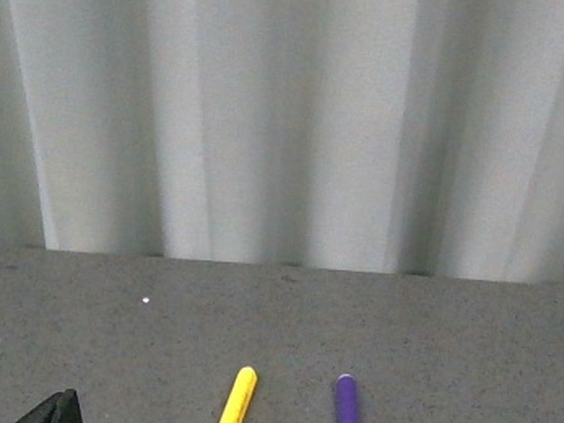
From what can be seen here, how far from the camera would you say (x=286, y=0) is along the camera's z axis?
1.877 ft

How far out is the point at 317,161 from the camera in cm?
63.6

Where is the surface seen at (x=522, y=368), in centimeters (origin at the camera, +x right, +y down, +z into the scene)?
(20.5, 13.3, 54.0)

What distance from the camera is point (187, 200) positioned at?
655 millimetres

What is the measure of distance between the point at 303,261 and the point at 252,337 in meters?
0.151

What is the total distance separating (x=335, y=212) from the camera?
25.81 inches

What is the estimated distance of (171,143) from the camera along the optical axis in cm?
63.1

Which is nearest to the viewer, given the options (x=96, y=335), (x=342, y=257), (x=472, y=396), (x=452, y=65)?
(x=472, y=396)

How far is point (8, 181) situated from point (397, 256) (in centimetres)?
41.6

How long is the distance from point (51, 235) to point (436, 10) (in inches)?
17.22

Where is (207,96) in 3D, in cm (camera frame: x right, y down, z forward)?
(-6.7, -10.1, 59.5)

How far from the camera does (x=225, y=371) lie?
1.702 ft

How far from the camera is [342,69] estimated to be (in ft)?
1.936

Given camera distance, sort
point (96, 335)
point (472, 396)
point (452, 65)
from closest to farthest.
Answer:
1. point (472, 396)
2. point (96, 335)
3. point (452, 65)

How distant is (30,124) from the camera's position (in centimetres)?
63.2

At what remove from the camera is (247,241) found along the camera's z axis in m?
0.677

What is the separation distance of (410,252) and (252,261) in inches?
6.62

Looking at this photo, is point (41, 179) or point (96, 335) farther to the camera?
point (41, 179)

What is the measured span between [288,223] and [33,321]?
0.267 meters

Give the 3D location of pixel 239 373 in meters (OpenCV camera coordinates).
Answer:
(-0.033, 0.128, 0.502)

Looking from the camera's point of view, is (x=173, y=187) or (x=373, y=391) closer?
(x=373, y=391)

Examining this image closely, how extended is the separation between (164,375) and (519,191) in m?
0.374

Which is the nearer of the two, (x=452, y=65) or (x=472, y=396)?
(x=472, y=396)
